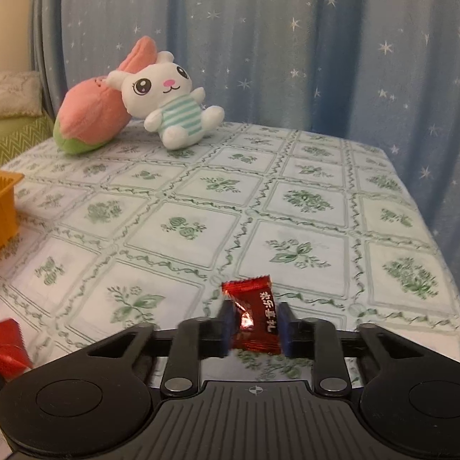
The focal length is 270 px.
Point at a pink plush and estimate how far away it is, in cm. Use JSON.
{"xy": [92, 114], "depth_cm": 30.9}
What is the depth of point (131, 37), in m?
0.575
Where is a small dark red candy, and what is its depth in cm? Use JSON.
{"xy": [251, 296], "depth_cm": 14.2}
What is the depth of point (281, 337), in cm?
10.5
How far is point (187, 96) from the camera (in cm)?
35.6
